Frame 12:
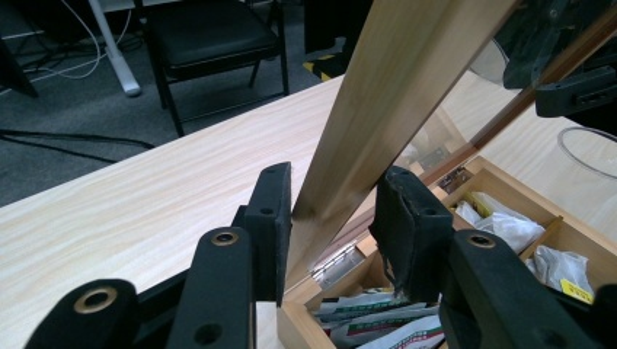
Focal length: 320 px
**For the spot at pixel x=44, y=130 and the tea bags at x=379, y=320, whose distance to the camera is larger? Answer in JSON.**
{"result": "spot at pixel x=44, y=130"}

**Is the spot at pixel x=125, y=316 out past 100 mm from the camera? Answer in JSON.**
{"result": false}

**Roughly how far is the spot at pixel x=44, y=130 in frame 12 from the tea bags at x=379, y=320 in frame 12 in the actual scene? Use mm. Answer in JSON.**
{"result_mm": 1606}

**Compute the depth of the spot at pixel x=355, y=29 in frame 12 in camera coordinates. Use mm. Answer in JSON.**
{"result_mm": 1522}

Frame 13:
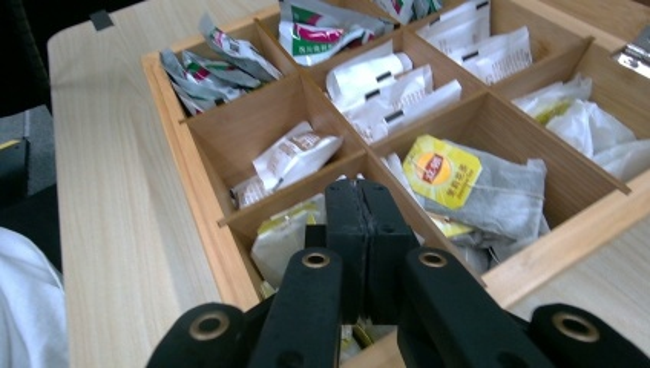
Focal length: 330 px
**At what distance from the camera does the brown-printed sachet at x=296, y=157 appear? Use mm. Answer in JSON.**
{"result_mm": 169}

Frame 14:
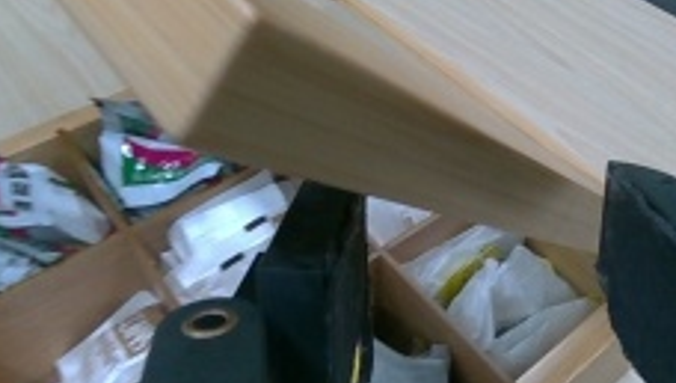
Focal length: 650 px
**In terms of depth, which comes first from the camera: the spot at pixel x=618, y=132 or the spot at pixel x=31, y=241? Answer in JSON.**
{"result": "spot at pixel x=31, y=241"}

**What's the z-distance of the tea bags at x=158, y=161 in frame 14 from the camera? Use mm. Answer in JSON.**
{"result_mm": 292}

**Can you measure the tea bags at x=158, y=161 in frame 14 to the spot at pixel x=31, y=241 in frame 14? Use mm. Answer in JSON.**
{"result_mm": 58}

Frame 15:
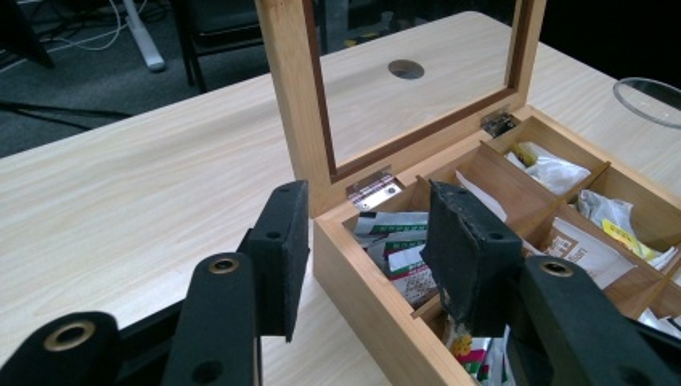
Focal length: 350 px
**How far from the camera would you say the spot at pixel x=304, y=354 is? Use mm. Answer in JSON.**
{"result_mm": 234}

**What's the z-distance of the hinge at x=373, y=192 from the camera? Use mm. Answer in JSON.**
{"result_mm": 232}

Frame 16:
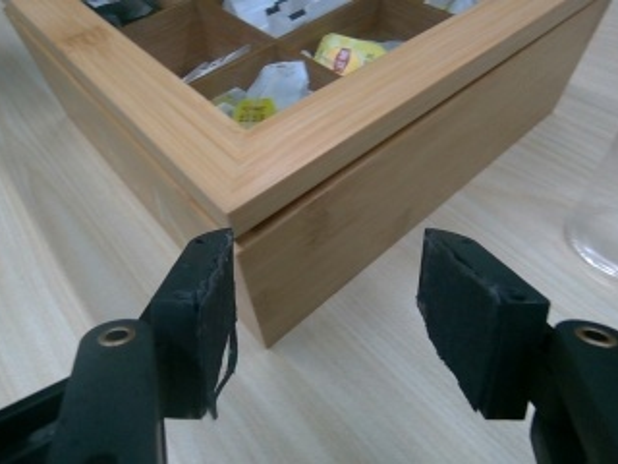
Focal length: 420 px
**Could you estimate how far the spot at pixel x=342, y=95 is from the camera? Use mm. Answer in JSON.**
{"result_mm": 138}

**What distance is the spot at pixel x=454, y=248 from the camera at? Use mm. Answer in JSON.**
{"result_mm": 89}

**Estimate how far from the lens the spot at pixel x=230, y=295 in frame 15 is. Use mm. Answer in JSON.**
{"result_mm": 61}

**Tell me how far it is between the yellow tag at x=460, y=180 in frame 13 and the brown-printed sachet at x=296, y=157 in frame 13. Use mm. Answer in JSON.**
{"result_mm": 79}

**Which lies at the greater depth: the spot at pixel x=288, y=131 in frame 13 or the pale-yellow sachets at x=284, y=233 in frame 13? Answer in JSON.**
{"result": "spot at pixel x=288, y=131 in frame 13"}

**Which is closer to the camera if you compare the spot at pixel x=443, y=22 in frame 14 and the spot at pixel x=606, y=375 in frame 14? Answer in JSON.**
{"result": "spot at pixel x=606, y=375 in frame 14"}

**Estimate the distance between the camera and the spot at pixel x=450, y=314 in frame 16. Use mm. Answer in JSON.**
{"result_mm": 86}

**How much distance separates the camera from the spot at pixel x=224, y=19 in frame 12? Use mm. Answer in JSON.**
{"result_mm": 1124}

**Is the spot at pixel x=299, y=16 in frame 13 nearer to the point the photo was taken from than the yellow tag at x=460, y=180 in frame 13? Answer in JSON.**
{"result": false}

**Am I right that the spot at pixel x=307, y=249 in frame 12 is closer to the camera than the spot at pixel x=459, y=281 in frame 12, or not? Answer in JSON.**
{"result": false}

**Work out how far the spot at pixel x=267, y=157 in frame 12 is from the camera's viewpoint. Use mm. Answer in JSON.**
{"result_mm": 381}

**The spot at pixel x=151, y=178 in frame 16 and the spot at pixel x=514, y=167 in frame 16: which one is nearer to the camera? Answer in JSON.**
{"result": "spot at pixel x=151, y=178 in frame 16"}

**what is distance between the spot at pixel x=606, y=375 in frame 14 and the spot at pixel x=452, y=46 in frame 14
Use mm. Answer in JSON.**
{"result_mm": 268}

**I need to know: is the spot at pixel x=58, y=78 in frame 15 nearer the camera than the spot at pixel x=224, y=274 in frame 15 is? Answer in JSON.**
{"result": false}

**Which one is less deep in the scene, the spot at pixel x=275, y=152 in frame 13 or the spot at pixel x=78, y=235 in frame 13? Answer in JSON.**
{"result": "spot at pixel x=275, y=152 in frame 13"}

